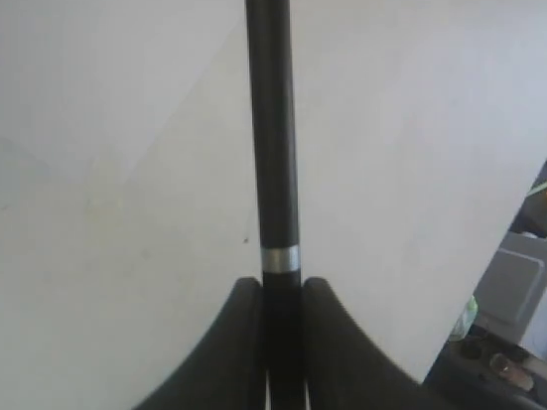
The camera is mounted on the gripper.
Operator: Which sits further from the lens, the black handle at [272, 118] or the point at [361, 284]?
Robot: point at [361, 284]
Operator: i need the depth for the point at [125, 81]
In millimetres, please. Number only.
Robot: 294
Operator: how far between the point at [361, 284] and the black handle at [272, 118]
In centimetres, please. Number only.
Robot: 30.1
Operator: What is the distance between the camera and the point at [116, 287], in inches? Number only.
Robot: 12.1
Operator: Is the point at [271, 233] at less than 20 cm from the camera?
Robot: Yes
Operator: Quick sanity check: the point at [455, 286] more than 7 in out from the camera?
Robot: Yes
